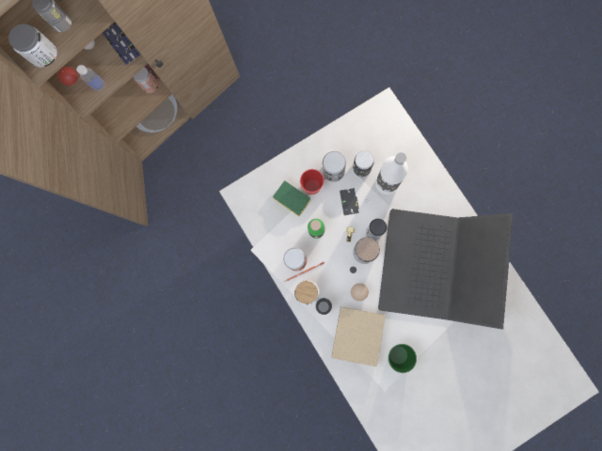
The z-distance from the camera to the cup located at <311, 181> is 1.56 m.
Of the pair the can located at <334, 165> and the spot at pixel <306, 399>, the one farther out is the spot at pixel <306, 399>.
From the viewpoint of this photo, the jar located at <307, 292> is 1.40 m away.
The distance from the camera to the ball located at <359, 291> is 1.45 m.
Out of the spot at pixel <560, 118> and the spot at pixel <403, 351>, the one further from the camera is the spot at pixel <560, 118>.
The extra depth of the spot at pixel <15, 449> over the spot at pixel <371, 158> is 0.75 m.
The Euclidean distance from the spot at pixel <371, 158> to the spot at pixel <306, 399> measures 1.24 m.
